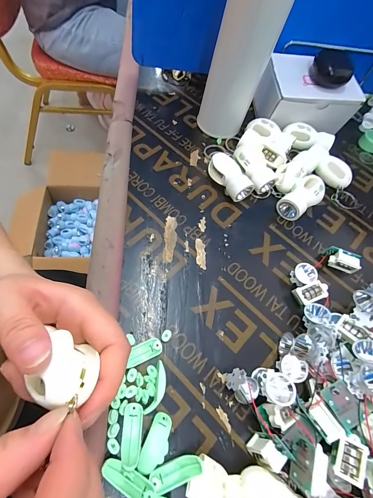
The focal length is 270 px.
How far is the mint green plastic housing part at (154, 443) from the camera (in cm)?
20.8
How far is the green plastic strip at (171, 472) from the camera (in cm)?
20.2
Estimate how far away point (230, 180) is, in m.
0.32
